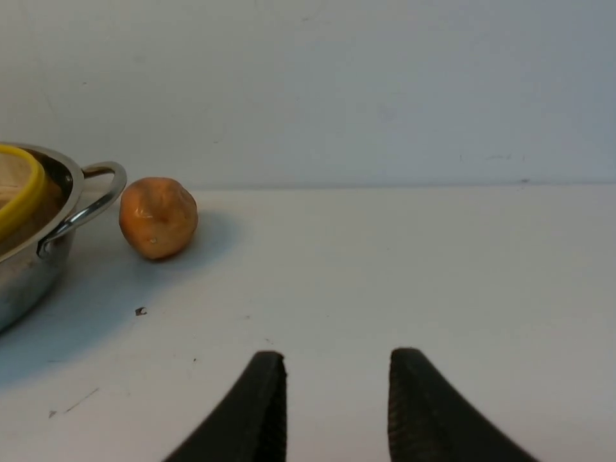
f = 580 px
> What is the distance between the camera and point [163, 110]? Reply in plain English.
The depth of point [163, 110] is 57.3 cm.
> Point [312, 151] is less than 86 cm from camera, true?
Yes
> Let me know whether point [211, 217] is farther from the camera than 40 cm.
Yes
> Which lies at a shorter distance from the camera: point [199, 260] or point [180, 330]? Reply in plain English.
For point [199, 260] versus point [180, 330], closer to the camera is point [180, 330].
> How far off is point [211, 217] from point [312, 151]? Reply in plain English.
Point [312, 151] and point [211, 217] sit about 12.0 cm from each other.
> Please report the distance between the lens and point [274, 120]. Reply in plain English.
The depth of point [274, 120] is 56.7 cm.
